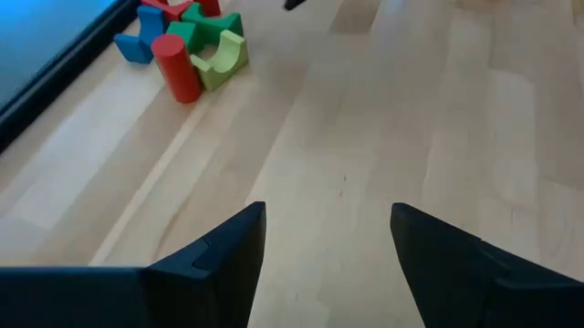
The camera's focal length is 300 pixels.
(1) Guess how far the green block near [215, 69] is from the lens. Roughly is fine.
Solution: 31 centimeters.
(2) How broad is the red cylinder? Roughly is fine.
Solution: 3 centimeters.
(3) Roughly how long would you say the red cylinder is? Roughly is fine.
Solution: 7 centimeters.
